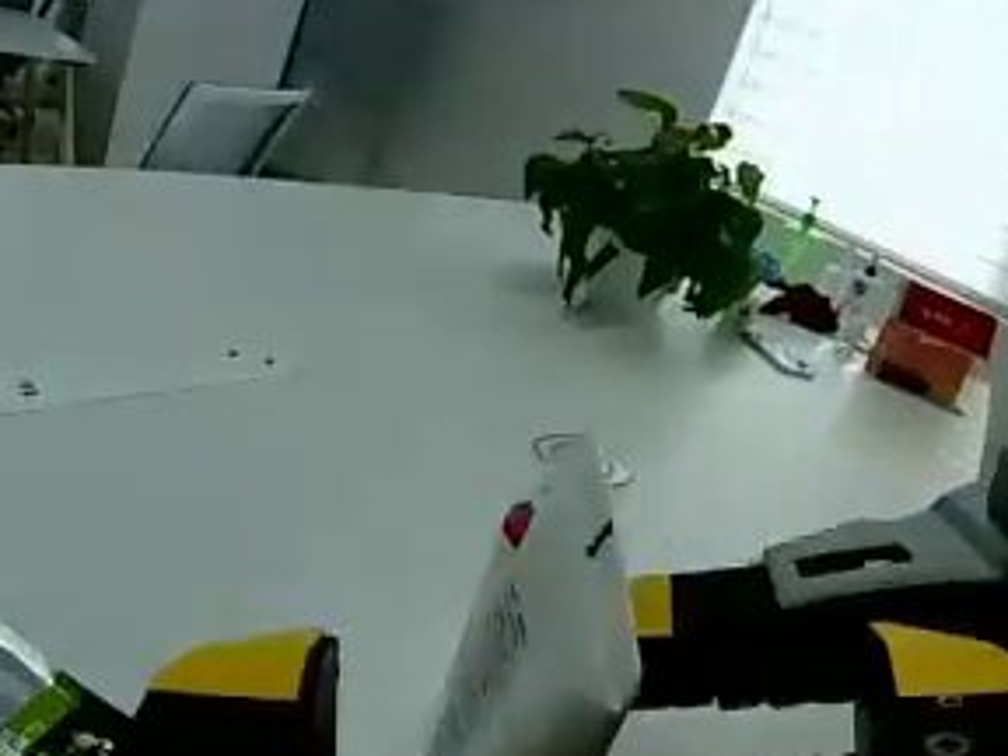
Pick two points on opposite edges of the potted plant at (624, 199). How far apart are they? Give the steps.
Real span: about 36.1 cm
Endpoints: (527, 189), (760, 214)
Span in pixels = sqrt((760 - 527)^2 + (214 - 189)^2) = 234 px
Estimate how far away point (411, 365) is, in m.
0.725
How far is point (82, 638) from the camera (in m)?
0.273
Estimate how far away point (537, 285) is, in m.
1.159
